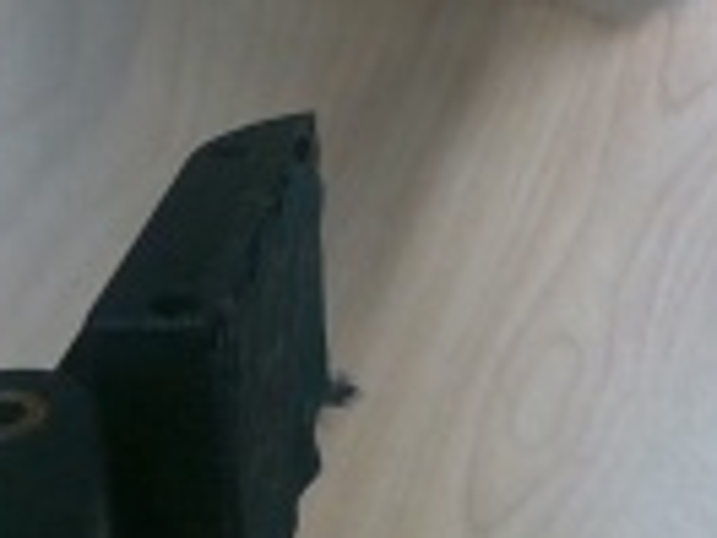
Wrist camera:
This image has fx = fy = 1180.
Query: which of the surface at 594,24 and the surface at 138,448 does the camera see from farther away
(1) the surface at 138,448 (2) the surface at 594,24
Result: 2
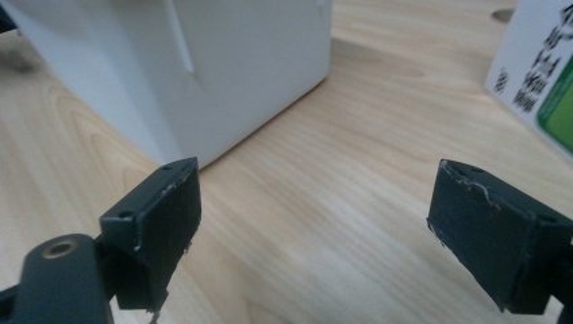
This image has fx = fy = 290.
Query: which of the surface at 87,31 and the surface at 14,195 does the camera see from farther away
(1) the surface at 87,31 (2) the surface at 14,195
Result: 2
